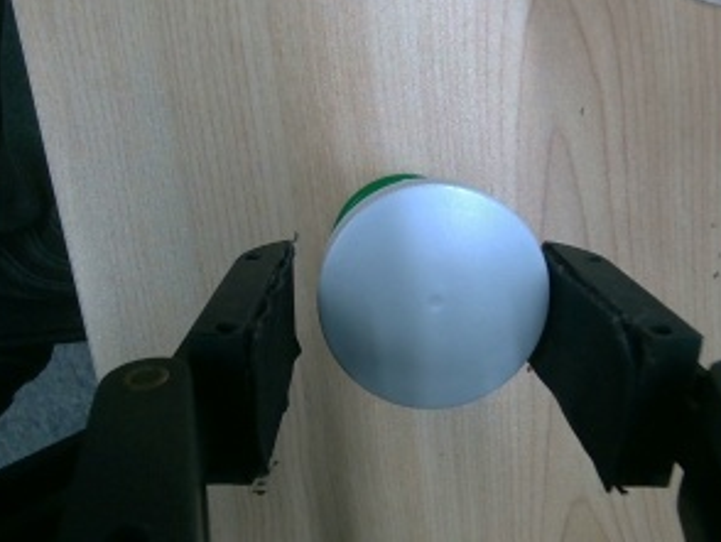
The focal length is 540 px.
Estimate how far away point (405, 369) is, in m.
0.09
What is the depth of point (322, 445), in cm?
15.7
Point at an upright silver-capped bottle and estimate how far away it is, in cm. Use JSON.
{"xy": [432, 310], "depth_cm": 8.4}
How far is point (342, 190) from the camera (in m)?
0.14
